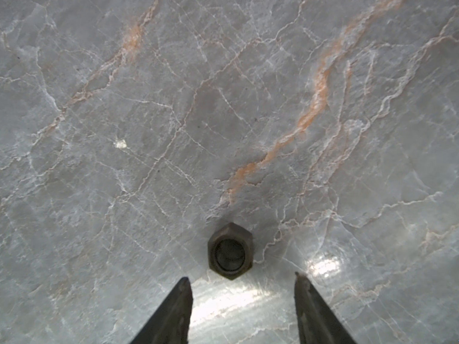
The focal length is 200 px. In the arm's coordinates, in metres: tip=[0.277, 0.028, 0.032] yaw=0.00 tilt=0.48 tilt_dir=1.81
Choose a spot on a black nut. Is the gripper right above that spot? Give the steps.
Black nut: pixel (231, 239)
Where the gripper would land: (242, 276)
Gap right in the image ≈ -0.006 m
Gap up in the image ≈ 0.017 m
Image right, in the arm's axes = (cos(yaw), sin(yaw)) = (cos(0.00), sin(0.00)) = (1.000, 0.000)
Image up, in the arm's axes = (-sin(yaw), cos(yaw)) = (0.000, 1.000)
Move = gap right × image right + gap up × image up = -0.006 × (1.000, 0.000) + 0.017 × (0.000, 1.000) = (-0.006, 0.017) m
Target = tip + move = (0.277, 0.028) + (-0.006, 0.017) = (0.271, 0.045) m
Length of the move = √((-0.006)² + 0.017²) = 0.018 m
Lined up (within 0.02 m)? 0.018 < 0.02, so yes
